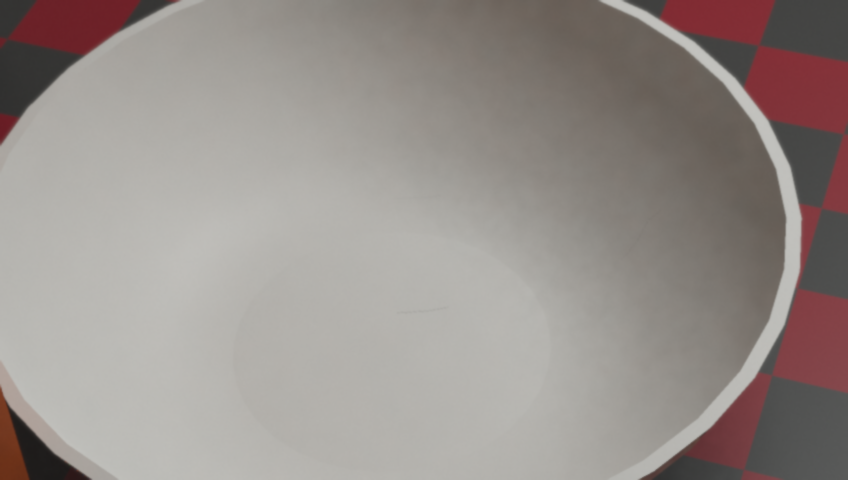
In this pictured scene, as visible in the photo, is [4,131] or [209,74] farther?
[4,131]

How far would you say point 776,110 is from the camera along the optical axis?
1.603ft

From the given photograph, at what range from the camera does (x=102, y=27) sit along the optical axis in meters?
0.523

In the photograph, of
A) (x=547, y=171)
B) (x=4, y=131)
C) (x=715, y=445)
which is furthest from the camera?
(x=4, y=131)

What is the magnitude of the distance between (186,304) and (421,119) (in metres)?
0.074

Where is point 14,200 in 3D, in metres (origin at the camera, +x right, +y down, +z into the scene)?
(-0.088, -0.009, 0.418)

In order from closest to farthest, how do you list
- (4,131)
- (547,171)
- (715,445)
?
1. (715,445)
2. (547,171)
3. (4,131)

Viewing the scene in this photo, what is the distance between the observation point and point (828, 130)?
1.583ft

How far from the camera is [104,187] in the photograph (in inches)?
17.37

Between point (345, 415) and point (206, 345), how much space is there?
3.8cm

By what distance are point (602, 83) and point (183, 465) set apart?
0.438 feet

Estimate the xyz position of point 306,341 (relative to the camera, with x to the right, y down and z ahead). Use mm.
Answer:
(-26, 23, 435)

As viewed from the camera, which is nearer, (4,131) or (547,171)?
(547,171)

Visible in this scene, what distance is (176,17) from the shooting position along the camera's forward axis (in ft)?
1.482

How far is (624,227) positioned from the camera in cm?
44.3

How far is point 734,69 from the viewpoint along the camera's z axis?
500 mm

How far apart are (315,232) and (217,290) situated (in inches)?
1.12

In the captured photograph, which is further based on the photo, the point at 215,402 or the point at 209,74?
the point at 209,74

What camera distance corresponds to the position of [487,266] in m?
0.449

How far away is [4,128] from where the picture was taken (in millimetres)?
495

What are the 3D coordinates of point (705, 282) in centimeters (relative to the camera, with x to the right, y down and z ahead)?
(6.1, 0.9, 41.8)

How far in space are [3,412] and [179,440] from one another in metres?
0.068

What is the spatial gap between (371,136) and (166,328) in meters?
0.072
